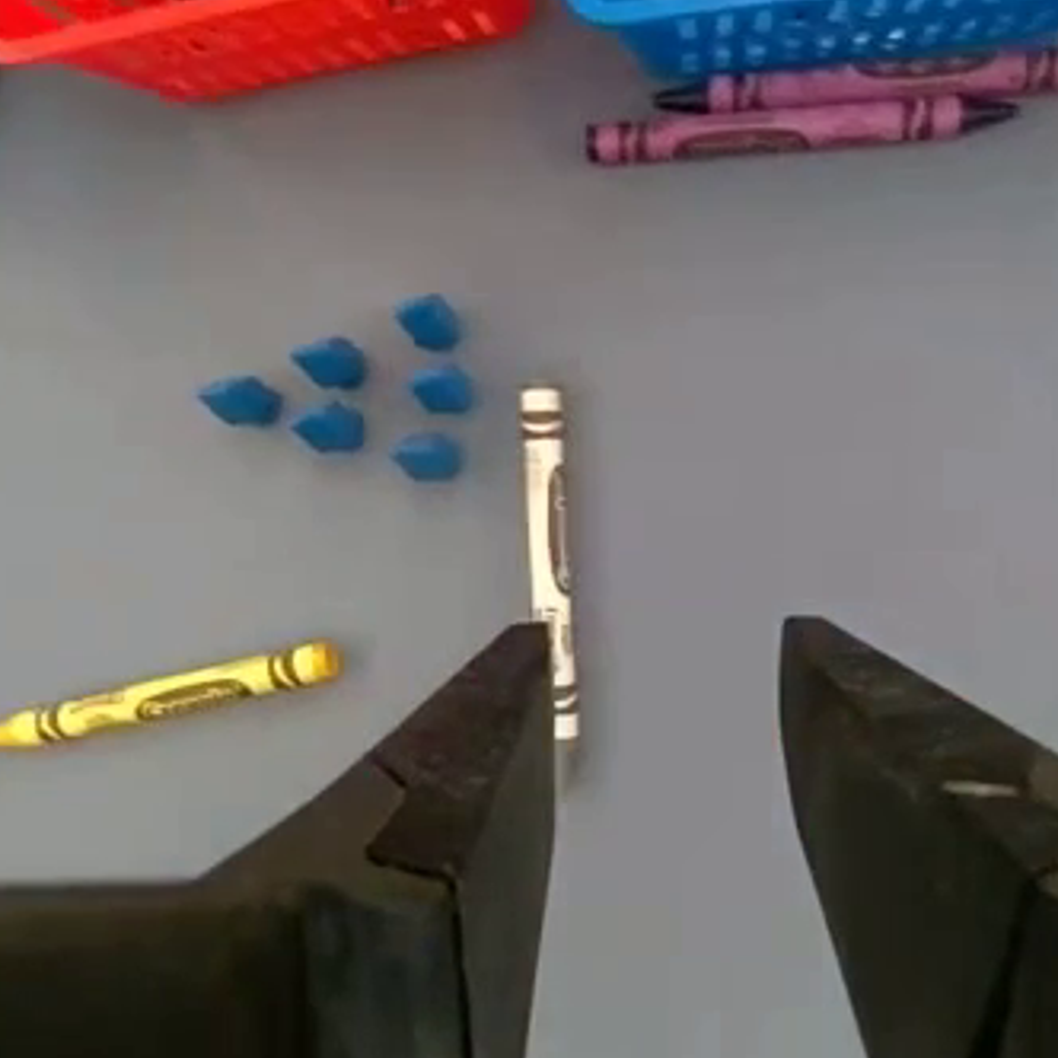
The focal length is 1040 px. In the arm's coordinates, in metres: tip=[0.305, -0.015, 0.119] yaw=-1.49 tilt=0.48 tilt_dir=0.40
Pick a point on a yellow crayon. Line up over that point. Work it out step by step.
Yellow crayon: pixel (208, 686)
Where the gripper would land: (705, 645)
Error right in the picture ≈ -0.112 m
Error up in the picture ≈ -0.010 m
Picture right, in the arm's axes = (cos(yaw), sin(yaw)) = (cos(-1.49), sin(-1.49)) = (0.081, -0.997)
Picture up, in the arm's axes = (-sin(yaw), cos(yaw)) = (0.997, 0.081)
Move = error right × picture right + error up × picture up = -0.112 × (0.081, -0.997) + (-0.010) × (0.997, 0.081) = (-0.019, 0.111) m
New position = tip + move = (0.305, -0.015) + (-0.019, 0.111) = (0.286, 0.096) m
Distance to move = √((-0.019)² + 0.111²) = 0.113 m
Lined up before the move (within 0.02 m)? 0.113 ≥ 0.02, so no
